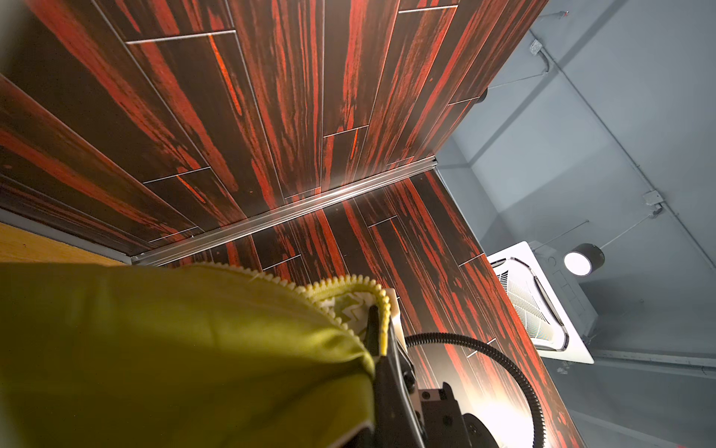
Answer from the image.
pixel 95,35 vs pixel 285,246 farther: pixel 285,246
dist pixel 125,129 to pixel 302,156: 29.4 cm
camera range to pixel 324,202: 80.4 cm
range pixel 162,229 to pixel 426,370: 75.9 cm
